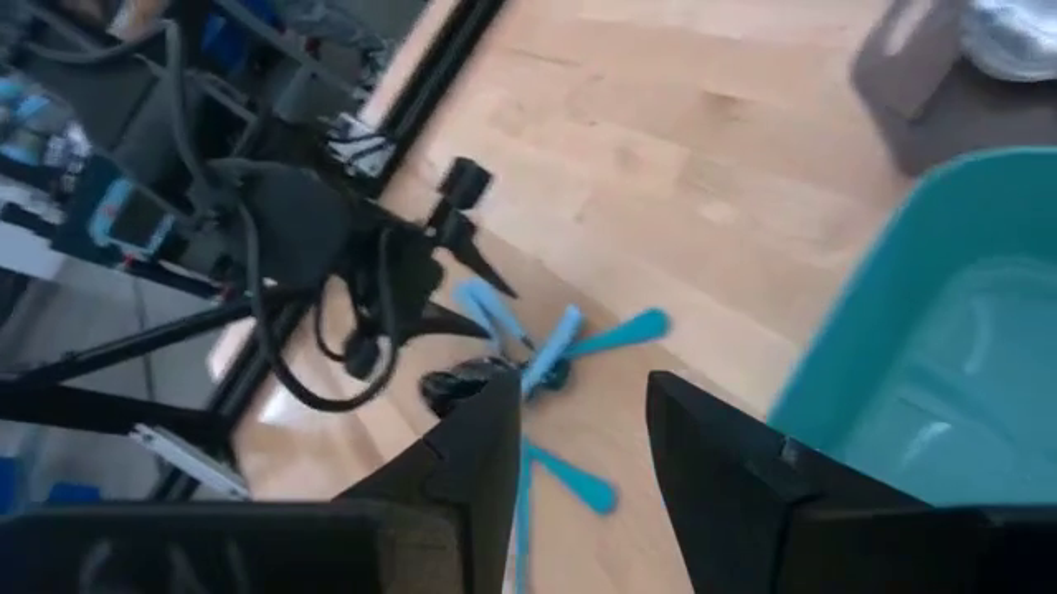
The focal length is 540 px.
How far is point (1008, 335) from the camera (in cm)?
25.6
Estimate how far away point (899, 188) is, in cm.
31.1
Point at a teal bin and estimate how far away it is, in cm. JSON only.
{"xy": [919, 398], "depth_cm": 26.9}
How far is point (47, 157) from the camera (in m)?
2.082
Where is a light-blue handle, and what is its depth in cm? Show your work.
Location: (648, 327)
Opposite edges: (566, 353), (669, 318)
Apparent size = sqrt((669 - 566)**2 + (353 - 318)**2) = 109 px
Actual size ~ 8.4 cm
Depth = focal length * actual size / apparent size = 540 * 8.4 / 109 = 41.6 cm
